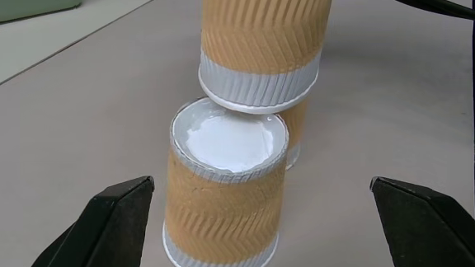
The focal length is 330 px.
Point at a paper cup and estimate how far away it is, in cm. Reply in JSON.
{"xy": [228, 154], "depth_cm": 13.3}
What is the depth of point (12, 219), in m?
0.205
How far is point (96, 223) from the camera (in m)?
0.067
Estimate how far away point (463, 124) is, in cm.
30.5
